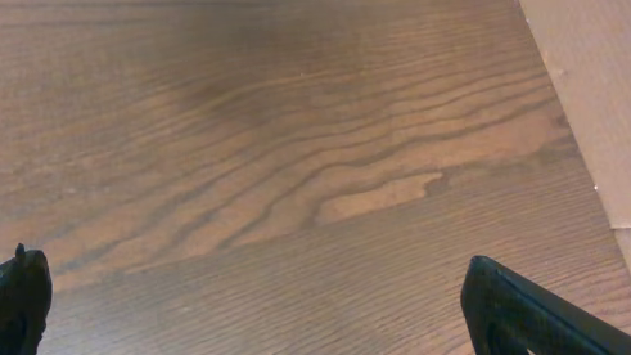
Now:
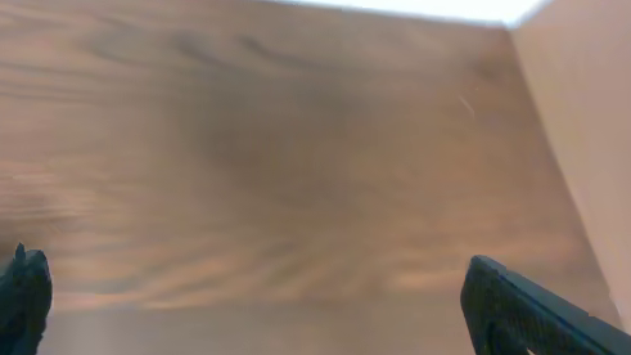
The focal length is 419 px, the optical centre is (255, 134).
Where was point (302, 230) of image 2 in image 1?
[209, 173]
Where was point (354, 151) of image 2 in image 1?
[270, 58]
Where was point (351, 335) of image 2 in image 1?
[282, 289]
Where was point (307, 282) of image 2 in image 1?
[220, 236]
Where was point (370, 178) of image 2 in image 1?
[294, 90]
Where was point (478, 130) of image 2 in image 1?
[432, 6]
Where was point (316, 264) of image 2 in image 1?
[231, 211]
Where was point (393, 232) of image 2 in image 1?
[328, 154]
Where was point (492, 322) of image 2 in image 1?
on the gripper
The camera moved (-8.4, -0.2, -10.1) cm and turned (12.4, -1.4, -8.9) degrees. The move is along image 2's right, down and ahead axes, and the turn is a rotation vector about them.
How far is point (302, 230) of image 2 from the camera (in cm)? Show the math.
Same point in image 1: (209, 173)
Lens distortion: small
Corrected for the turn = (209, 173) rotated by (-12.4, 1.4, 8.9) degrees = (205, 260)
Parallax in x = 205 - 302 = -97 px
Pixels from centre = 205 - 255 = -50 px
Depth = (focal length * move right - pixels from centre * move ahead) / parallax = (419 * (-8.4) - (-50) * (-10.1)) / (-97) = (-3519.6 - 505) / (-97) = -4024.6 / (-97) = 41.5 cm
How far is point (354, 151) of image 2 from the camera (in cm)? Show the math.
Same point in image 1: (270, 58)
Lens distortion: small
Corrected for the turn = (270, 58) rotated by (-12.4, 1.4, 8.9) degrees = (284, 153)
Parallax in x = 284 - 354 = -70 px
Pixels from centre = 284 - 255 = 29 px
Depth = (focal length * move right - pixels from centre * move ahead) / parallax = (419 * (-8.4) - 29 * (-10.1)) / (-70) = (-3519.6 - (-292.9)) / (-70) = -3226.7 / (-70) = 46.1 cm
